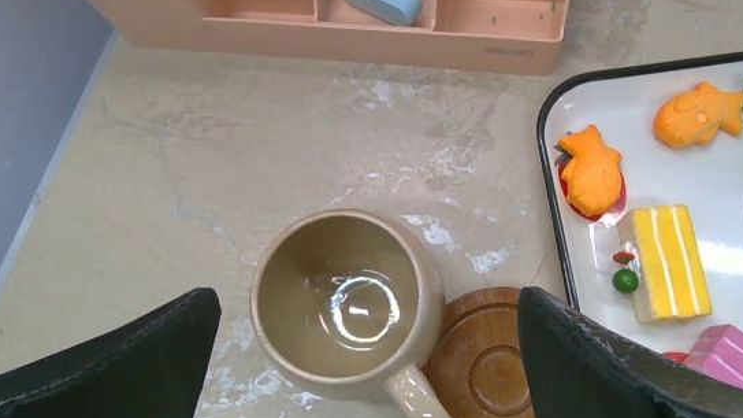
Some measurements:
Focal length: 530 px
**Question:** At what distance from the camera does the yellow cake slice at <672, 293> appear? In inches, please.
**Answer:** About 11.6 in.

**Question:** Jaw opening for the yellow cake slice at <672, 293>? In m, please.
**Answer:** About 0.034 m.

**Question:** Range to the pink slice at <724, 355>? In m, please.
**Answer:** About 0.282 m.

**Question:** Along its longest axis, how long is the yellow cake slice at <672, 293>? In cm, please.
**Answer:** About 6.3 cm.

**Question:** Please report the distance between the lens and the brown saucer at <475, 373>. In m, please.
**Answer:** About 0.317 m.

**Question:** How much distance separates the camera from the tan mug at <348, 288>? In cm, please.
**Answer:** About 33.3 cm.

